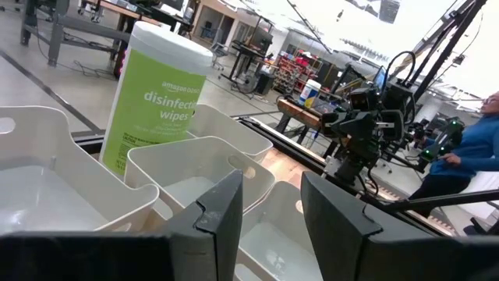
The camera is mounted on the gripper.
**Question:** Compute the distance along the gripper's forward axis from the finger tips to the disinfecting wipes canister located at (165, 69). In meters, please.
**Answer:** 0.214 meters

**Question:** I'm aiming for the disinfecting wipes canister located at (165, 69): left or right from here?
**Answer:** Left

